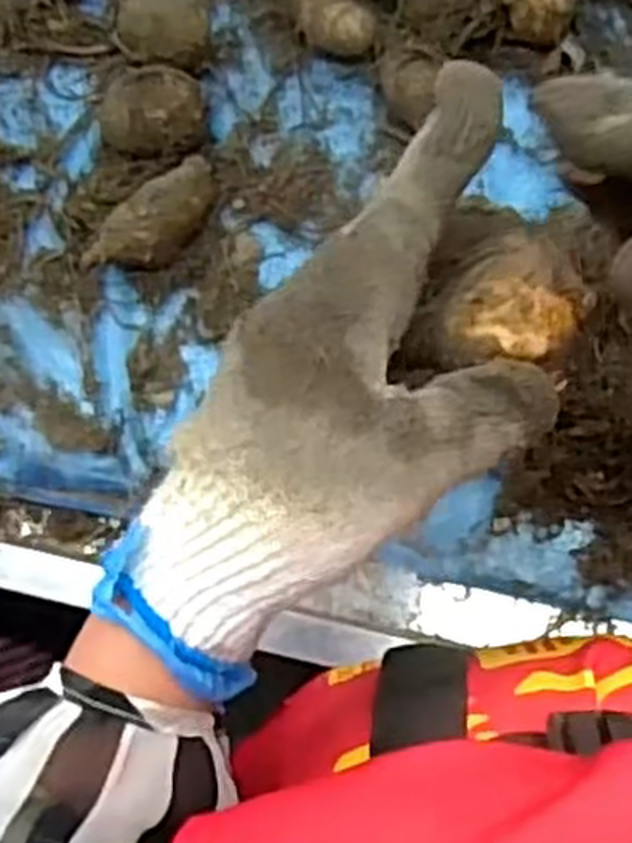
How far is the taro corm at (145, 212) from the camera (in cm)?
50.9
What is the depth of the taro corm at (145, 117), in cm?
51.1
